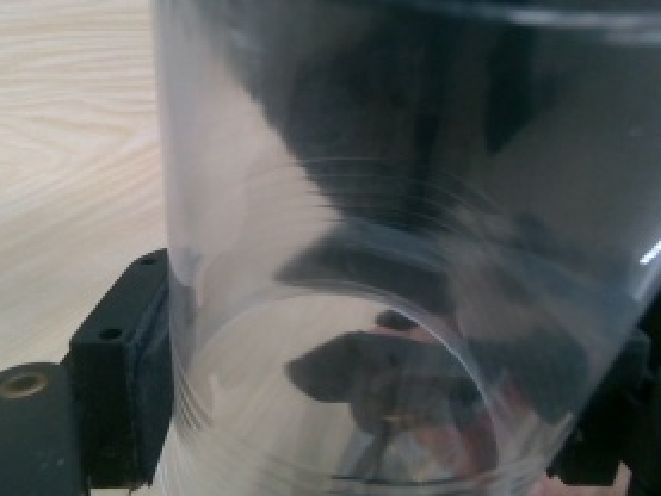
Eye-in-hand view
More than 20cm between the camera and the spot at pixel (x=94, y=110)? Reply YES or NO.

YES

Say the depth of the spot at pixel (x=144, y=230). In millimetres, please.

roughly 285mm

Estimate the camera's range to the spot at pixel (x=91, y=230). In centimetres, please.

roughly 25.4cm

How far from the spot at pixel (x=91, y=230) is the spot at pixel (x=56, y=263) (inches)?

roughly 1.3in

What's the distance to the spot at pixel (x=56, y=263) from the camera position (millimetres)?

roughly 227mm

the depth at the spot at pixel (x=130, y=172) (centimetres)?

roughly 30.1cm

